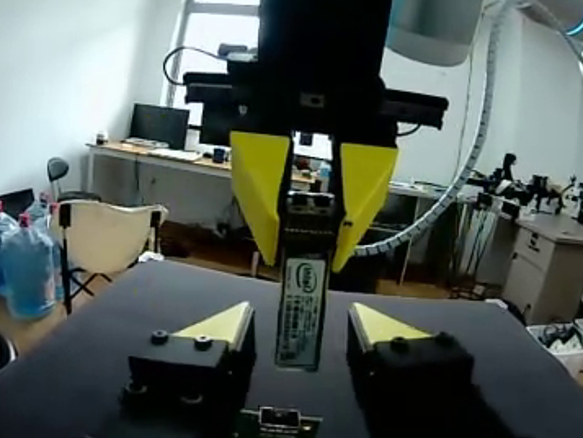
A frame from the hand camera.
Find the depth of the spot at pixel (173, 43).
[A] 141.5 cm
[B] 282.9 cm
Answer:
B
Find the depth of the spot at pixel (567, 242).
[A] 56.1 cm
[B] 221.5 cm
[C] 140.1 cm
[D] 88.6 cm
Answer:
C
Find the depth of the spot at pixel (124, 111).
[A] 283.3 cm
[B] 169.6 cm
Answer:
A
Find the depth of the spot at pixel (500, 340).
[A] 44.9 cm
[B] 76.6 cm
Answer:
A
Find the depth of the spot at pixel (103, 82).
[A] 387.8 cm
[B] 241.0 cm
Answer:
B
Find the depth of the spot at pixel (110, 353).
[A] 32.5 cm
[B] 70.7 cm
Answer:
A
